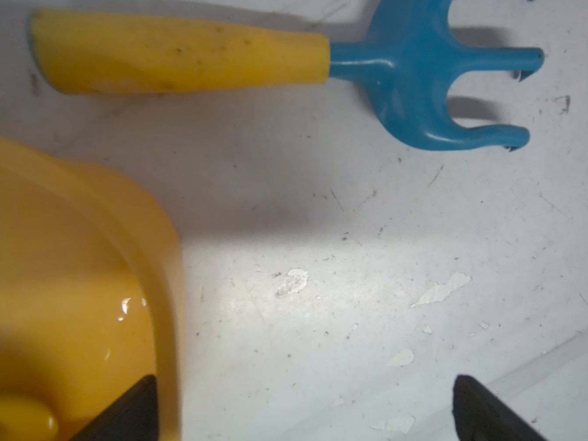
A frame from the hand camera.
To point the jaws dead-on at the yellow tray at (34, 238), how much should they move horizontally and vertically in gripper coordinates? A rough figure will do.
Aligning the claw with the yellow tray at (34, 238) in the end effector's frame takes 12cm left and 3cm up.

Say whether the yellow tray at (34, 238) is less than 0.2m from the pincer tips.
Yep

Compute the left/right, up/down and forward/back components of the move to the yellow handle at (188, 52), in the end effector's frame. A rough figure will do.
It's 4cm left, 9cm up and 6cm forward in the gripper's frame.

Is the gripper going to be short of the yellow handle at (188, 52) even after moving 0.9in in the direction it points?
Yep

